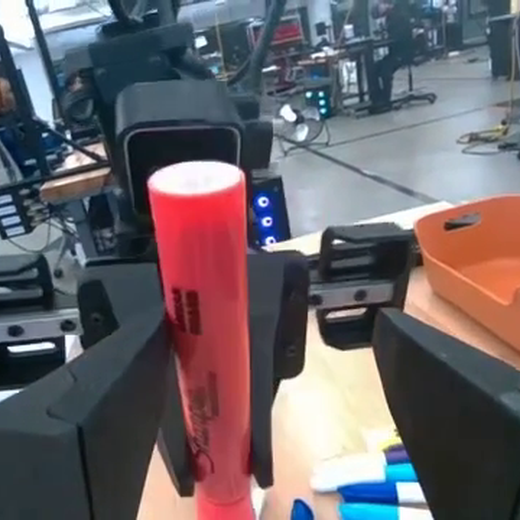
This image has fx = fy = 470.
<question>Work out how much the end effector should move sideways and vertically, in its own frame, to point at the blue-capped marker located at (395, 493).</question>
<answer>right by 0.103 m, then down by 0.195 m</answer>
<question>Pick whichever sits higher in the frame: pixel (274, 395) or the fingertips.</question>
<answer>the fingertips</answer>
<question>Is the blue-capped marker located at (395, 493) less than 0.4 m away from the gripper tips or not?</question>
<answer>yes</answer>
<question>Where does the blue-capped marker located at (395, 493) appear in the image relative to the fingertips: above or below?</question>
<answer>below</answer>
